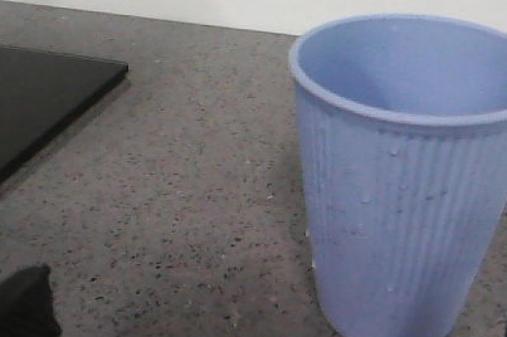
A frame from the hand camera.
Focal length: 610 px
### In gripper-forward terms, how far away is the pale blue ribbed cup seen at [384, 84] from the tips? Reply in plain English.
About 131 mm, forward only.

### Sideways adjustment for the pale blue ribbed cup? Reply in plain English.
Around 38 mm to the right.

